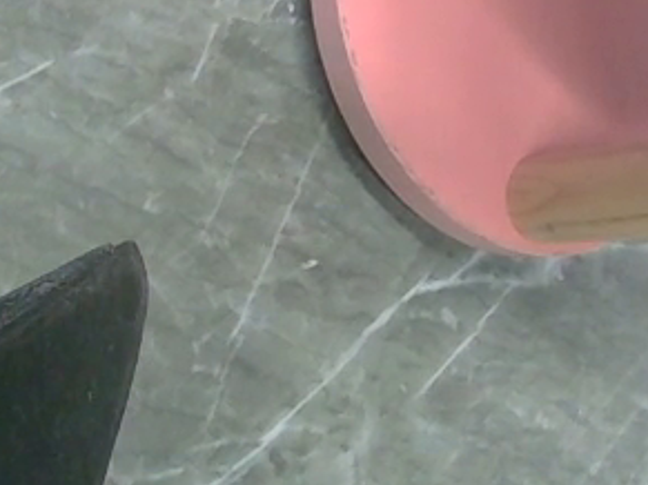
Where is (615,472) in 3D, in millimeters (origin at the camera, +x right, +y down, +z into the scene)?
(118, 93, 385)

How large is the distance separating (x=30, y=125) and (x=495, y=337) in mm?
179

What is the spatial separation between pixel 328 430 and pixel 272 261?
0.06m

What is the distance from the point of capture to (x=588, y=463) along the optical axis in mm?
377

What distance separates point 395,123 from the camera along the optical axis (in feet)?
0.98

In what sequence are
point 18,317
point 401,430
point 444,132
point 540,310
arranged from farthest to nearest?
point 540,310
point 401,430
point 444,132
point 18,317

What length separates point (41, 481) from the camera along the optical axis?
0.387ft

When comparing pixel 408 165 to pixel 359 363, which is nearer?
pixel 408 165

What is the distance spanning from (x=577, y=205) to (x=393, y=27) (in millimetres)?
81

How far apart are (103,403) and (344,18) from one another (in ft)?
0.59

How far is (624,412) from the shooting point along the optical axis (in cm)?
38.9

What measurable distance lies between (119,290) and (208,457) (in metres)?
0.16

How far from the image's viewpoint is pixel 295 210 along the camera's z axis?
1.025 ft

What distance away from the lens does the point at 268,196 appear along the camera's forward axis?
12.10 inches

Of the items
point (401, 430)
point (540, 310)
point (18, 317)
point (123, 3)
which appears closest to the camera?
point (18, 317)

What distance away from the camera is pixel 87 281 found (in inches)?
5.10

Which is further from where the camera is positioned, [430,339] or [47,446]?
[430,339]

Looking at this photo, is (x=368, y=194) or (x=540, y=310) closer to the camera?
(x=368, y=194)

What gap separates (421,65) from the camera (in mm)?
303

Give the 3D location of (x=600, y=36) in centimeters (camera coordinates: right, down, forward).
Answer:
(10.4, -7.7, 34.8)

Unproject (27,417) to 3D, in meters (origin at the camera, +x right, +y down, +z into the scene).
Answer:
(-0.032, 0.019, 0.113)

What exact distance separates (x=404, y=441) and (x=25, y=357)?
23.5 cm

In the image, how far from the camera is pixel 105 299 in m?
0.14
